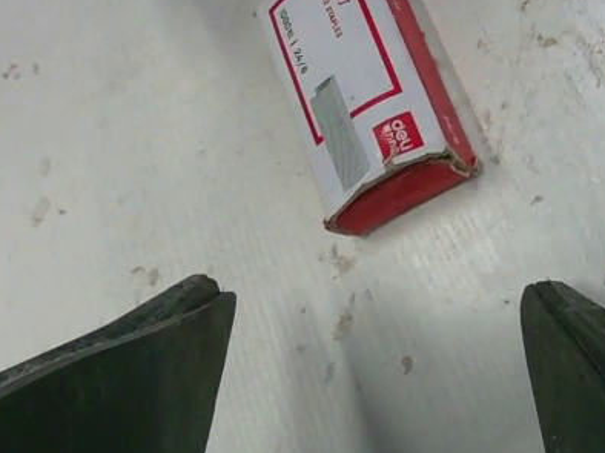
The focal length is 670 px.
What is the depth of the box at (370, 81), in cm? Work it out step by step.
Actual size ≈ 3.7 cm
Endpoints: (296, 113), (430, 56)
Apparent size = sqrt((430 - 296)^2 + (113 - 56)^2) = 146 px
Distance from the camera = focal length * actual size / apparent size = 670 * 3.7 / 146 = 17.0 cm
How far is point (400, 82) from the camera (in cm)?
15.8
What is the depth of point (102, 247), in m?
0.222
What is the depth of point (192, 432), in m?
0.125
